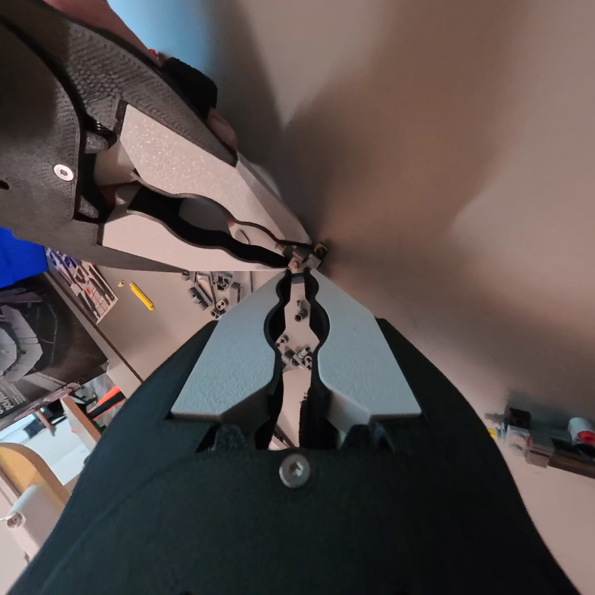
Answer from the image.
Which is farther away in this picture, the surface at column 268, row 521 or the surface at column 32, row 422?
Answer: The surface at column 32, row 422
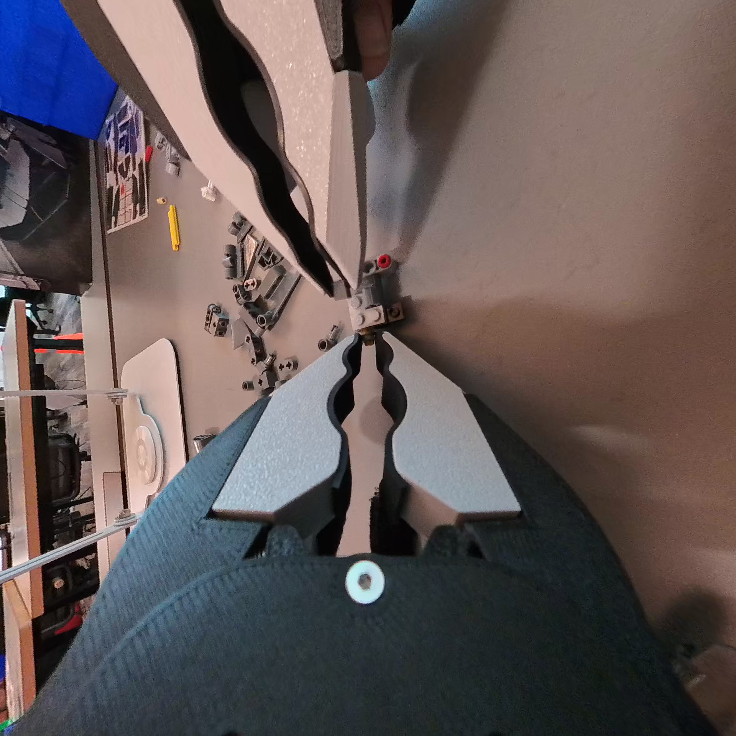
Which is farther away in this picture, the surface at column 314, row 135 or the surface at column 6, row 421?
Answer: The surface at column 6, row 421
